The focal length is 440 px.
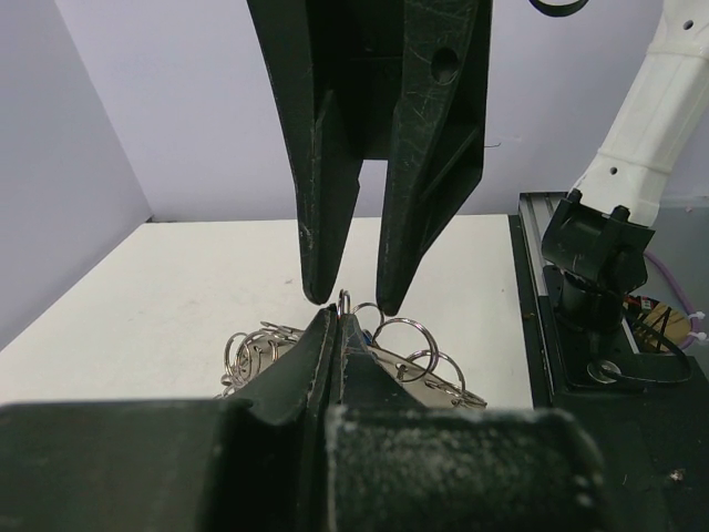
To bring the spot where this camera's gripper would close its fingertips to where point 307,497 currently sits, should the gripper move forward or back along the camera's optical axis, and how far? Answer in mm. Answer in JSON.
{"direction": "back", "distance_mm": 87}

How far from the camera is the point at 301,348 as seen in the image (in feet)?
0.35

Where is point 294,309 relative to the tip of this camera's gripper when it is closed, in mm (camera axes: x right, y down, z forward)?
(-74, 35, 442)

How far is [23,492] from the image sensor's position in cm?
3.0

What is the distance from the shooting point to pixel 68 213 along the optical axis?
0.73m

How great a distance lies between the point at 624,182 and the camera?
37.9cm

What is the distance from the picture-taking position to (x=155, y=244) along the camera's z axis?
793mm

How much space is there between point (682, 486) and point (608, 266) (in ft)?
0.61

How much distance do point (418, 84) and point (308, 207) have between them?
52mm

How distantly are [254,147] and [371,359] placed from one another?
754 millimetres

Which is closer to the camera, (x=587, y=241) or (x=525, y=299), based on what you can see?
(x=587, y=241)

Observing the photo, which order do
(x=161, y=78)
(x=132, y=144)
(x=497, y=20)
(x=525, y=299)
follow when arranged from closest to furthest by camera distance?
(x=525, y=299)
(x=497, y=20)
(x=161, y=78)
(x=132, y=144)

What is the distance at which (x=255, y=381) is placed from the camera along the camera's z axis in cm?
8.7

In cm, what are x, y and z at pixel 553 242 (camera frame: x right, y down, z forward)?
(20.2, -2.9, 43.5)

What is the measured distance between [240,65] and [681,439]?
74.8cm

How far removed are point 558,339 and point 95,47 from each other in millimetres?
852

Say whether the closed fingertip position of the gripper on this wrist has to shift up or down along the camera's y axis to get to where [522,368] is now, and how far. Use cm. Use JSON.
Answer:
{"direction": "down", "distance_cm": 8.6}

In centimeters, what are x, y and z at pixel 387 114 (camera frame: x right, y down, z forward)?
(1.3, -5.8, 16.0)

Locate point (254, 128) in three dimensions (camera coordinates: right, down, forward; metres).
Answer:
(-0.173, -0.252, 0.766)

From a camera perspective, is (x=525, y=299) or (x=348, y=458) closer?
(x=348, y=458)

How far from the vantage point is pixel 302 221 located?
15.1cm

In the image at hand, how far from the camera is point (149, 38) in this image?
712 mm

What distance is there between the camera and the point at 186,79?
74.1cm

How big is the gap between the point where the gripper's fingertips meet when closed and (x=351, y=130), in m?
0.07

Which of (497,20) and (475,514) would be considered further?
(497,20)

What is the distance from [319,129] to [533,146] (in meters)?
0.63

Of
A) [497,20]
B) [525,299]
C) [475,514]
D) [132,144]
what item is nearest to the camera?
[475,514]
